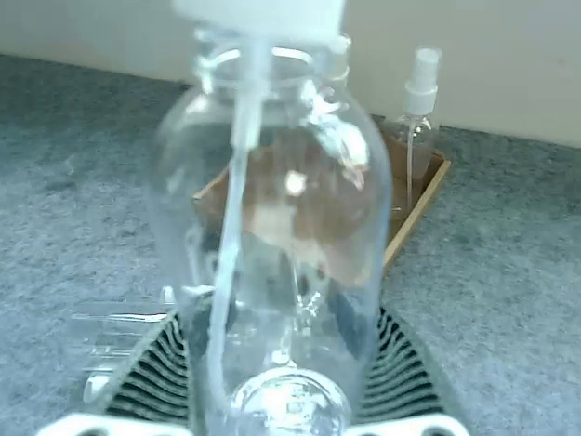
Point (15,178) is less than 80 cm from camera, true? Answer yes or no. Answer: Yes.
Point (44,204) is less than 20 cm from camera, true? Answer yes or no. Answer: No.
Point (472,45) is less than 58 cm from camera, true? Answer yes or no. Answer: Yes.
